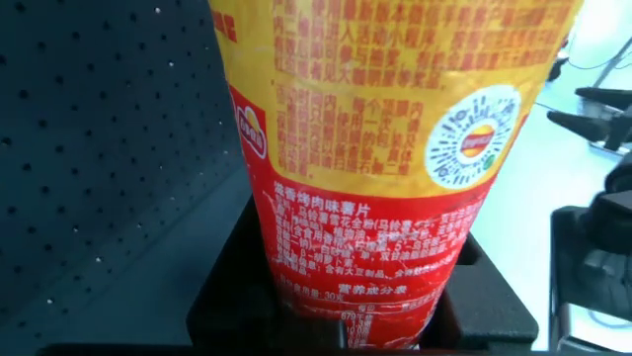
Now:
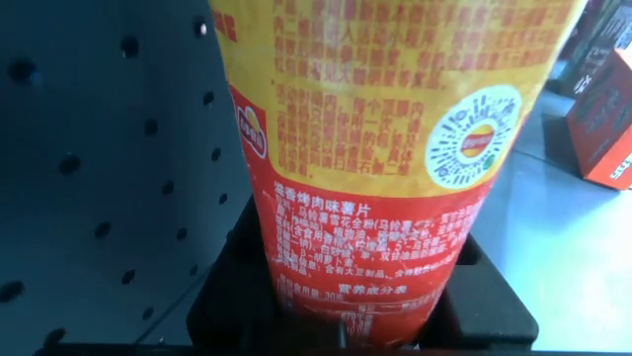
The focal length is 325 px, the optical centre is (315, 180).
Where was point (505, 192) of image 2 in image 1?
hidden
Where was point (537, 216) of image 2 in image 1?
hidden
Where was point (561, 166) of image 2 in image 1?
hidden
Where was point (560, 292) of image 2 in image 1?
hidden
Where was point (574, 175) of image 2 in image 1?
hidden
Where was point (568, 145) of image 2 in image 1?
hidden
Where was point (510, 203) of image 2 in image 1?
hidden
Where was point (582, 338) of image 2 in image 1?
hidden
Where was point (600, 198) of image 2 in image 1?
hidden
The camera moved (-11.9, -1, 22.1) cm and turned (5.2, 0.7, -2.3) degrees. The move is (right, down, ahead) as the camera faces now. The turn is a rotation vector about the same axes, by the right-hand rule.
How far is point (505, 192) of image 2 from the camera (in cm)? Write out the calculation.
Same point in image 1: hidden, so can't triangulate
Depth ≈ 31.8 cm
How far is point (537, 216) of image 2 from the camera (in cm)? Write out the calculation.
Same point in image 1: hidden, so can't triangulate
Depth ≈ 29.6 cm
